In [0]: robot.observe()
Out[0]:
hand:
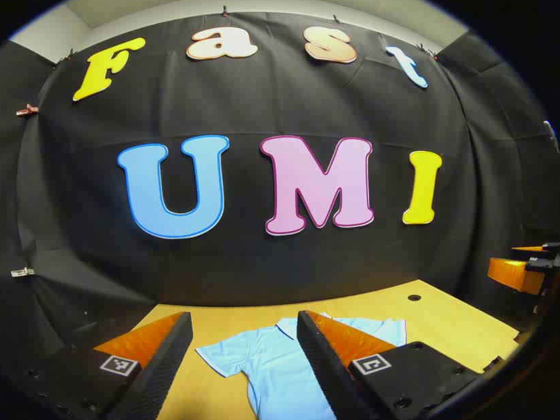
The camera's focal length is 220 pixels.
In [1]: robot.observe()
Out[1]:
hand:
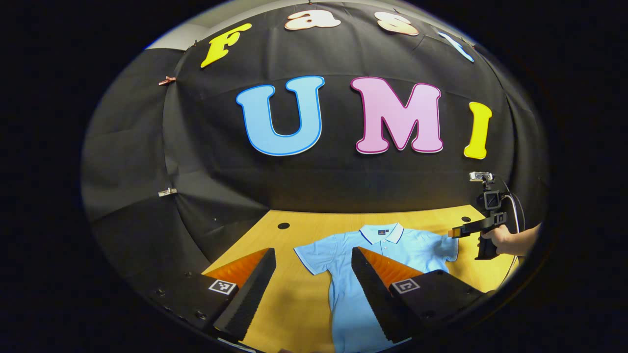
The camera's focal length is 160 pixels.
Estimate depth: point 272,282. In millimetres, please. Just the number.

327

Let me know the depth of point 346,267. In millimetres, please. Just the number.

375

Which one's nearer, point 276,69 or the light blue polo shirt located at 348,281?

light blue polo shirt located at 348,281

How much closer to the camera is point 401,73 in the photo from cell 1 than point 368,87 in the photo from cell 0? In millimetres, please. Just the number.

236

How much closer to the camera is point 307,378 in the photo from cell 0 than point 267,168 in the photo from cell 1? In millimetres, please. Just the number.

241

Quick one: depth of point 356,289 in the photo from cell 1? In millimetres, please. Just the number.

286

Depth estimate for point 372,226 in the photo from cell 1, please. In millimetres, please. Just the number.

565

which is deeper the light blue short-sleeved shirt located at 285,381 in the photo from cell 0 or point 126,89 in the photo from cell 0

point 126,89 in the photo from cell 0

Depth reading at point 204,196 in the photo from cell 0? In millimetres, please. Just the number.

550

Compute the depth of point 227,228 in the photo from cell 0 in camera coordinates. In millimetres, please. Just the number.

582

